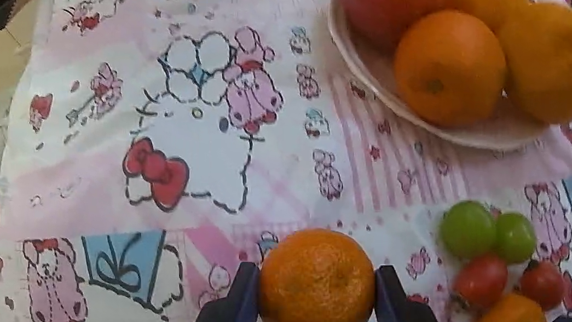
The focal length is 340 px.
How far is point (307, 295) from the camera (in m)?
0.10
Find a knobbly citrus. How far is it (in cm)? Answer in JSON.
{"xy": [557, 62], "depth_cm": 15.1}
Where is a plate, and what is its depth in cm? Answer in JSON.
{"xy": [371, 78], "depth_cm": 20.3}
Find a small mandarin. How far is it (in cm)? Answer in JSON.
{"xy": [316, 289], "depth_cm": 10.4}
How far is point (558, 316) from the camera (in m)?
0.18
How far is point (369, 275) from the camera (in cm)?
11.4
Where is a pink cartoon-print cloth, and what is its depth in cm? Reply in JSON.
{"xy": [204, 144], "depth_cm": 19.0}
